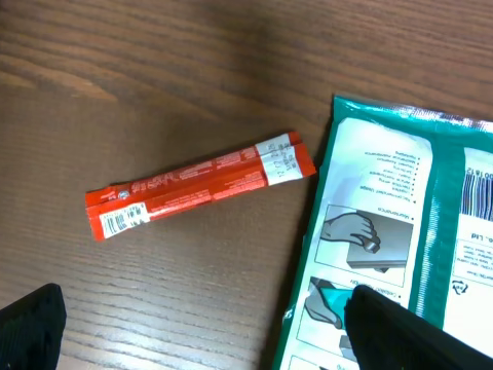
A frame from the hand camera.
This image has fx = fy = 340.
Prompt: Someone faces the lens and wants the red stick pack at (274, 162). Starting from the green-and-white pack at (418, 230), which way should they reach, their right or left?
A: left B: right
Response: B: right

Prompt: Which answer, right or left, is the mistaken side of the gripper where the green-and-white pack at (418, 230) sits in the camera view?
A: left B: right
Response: A: left

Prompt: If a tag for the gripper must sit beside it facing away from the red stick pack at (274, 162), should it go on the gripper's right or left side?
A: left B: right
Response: A: left

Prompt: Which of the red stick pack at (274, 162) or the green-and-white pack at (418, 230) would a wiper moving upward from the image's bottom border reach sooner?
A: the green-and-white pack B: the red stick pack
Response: A: the green-and-white pack

